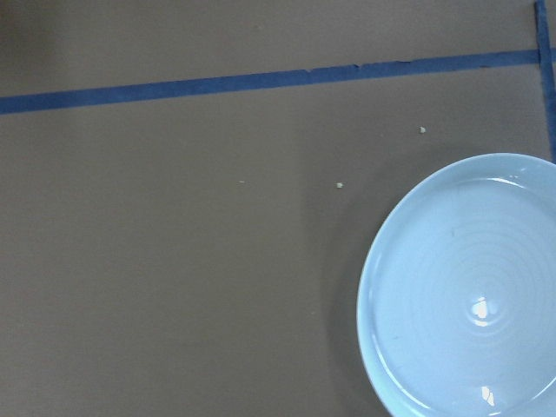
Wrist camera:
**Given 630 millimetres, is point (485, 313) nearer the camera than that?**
Yes.

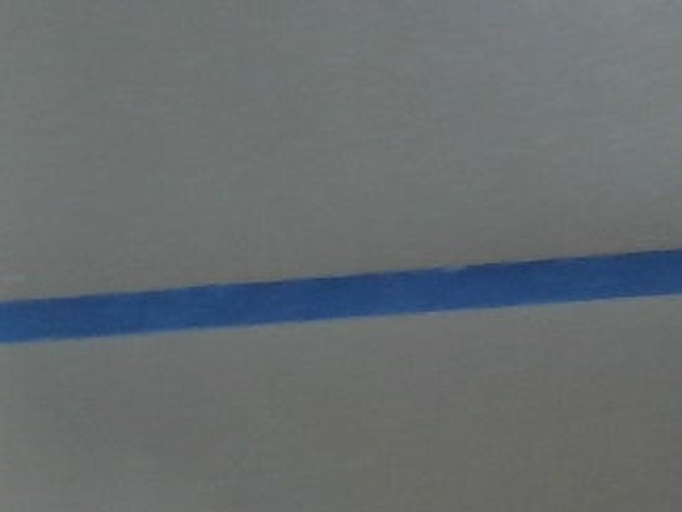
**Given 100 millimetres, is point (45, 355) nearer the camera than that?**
No.

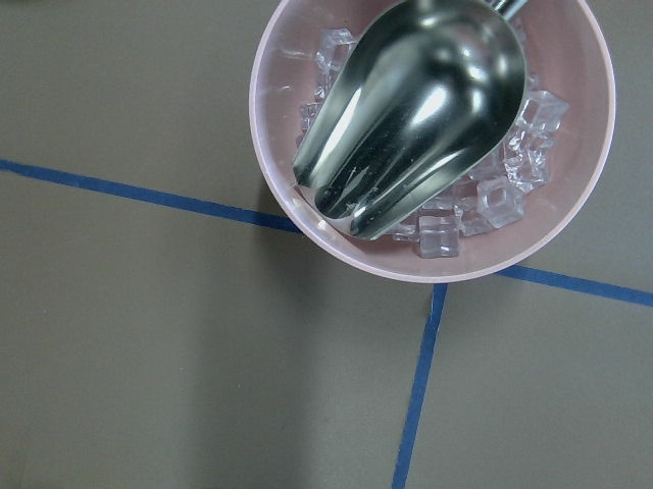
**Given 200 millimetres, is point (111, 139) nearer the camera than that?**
No.

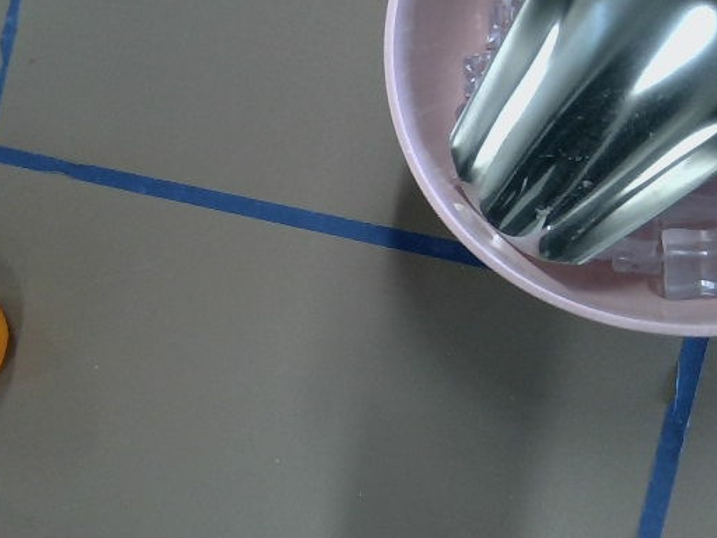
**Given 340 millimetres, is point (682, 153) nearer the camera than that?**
Yes.

